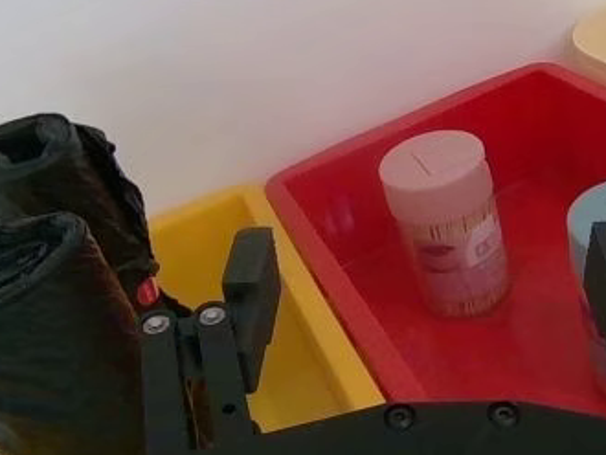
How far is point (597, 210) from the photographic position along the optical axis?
265 mm

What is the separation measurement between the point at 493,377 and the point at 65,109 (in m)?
0.24

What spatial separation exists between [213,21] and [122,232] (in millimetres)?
136

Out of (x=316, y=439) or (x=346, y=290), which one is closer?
(x=316, y=439)

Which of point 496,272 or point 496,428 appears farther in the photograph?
point 496,272

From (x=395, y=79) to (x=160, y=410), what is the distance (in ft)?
1.01

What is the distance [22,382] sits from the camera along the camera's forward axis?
190 mm

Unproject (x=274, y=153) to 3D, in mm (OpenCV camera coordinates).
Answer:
(-15, -41, 404)

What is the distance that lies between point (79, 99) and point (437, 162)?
0.564ft

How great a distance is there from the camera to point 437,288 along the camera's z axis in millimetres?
359

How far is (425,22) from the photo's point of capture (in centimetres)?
40.5

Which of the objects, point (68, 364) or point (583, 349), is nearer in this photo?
point (68, 364)

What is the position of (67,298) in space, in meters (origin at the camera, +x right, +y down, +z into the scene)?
(-0.057, 0.017, 0.189)

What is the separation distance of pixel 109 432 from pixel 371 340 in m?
0.10

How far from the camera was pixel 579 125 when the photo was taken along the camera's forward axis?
1.300 ft

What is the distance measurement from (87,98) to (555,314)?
0.25 m

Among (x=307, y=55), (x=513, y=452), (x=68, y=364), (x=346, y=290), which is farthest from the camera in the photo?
(x=307, y=55)

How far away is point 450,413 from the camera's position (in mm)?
118

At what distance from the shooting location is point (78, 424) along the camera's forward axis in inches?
7.94

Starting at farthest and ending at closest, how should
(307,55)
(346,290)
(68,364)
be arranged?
(307,55) > (346,290) > (68,364)

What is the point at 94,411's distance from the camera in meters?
0.20

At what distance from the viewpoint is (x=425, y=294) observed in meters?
0.37

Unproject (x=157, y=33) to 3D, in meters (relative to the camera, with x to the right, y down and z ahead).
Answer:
(-0.069, -0.094, 0.357)
